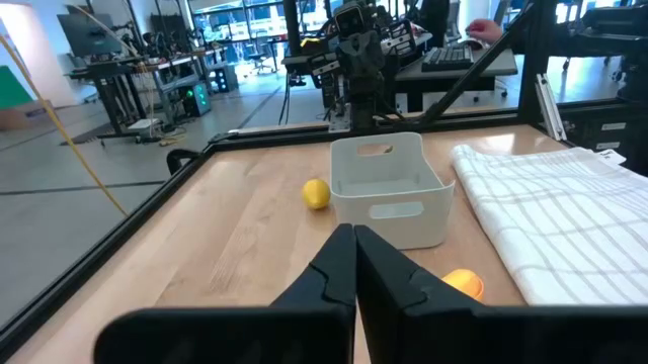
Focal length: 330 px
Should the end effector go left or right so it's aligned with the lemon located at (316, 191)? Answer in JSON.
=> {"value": "left"}
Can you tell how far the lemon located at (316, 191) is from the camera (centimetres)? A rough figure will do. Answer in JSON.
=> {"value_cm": 48}
